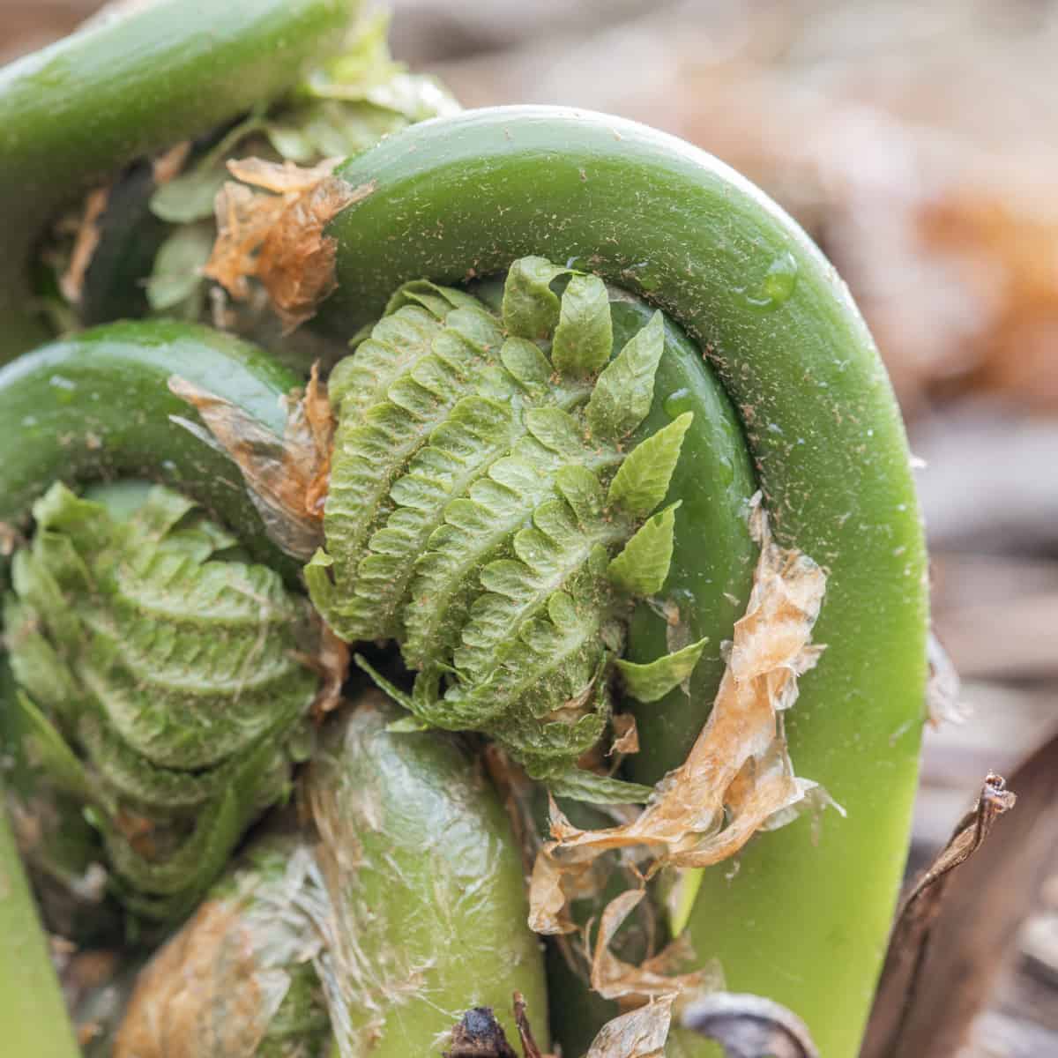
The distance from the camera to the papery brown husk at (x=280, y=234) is 5 inches.
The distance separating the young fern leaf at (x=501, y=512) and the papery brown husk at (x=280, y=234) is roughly 1 inch.
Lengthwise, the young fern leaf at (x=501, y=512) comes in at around 1 inch.
